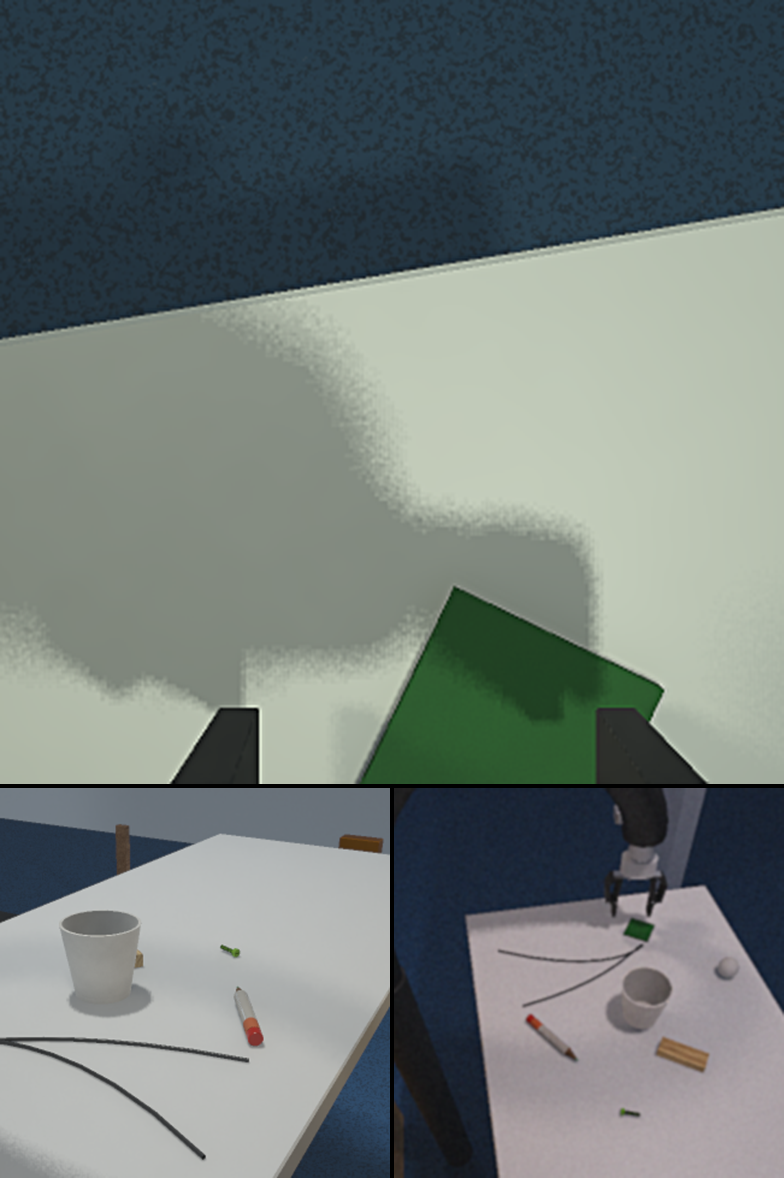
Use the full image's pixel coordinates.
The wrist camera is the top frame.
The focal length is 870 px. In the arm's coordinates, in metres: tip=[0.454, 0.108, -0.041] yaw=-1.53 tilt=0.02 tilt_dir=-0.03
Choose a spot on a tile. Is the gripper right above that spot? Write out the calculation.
Tile: pixel (501, 703)
Spot straight below the gripper: (417, 702)
Gap right in the picture ≈ 0.020 m
Gap up in the picture ≈ -0.001 m
Picture right, in the arm's axes = (cos(yaw), sin(yaw)) = (cos(-1.53), sin(-1.53)) = (0.041, -0.999)
Picture up, in the arm's axes = (-sin(yaw), cos(yaw)) = (0.999, 0.041)
Move = gap right * picture right + gap up * picture up = 0.020 * (0.041, -0.999) + (-0.001) * (0.999, 0.041) = (0.000, -0.020) m
New position = tip + move = (0.454, 0.108) + (0.000, -0.020) = (0.454, 0.088) m
Distance to move = sqrt(0.000^2 + (-0.020)^2) = 0.02000 m
Lined up (within 0.02 m)? 0.02000 >= 0.02, so no
